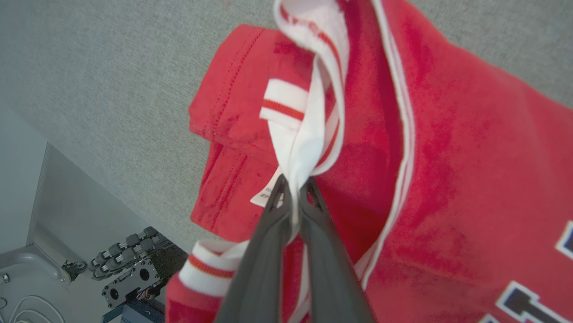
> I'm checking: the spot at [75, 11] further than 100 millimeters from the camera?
yes
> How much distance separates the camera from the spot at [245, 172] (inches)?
about 6.1 inches
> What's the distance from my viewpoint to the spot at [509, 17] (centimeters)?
about 11.6 centimeters
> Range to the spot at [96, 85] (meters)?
about 0.194 meters
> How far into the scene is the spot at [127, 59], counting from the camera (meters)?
about 0.181 meters
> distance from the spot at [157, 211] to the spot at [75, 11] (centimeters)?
about 20.4 centimeters
